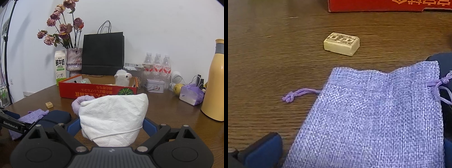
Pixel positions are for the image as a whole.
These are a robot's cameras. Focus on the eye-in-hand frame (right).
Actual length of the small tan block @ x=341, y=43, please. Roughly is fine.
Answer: about 35 mm
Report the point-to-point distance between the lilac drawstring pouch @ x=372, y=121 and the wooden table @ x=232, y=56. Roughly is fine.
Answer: about 179 mm
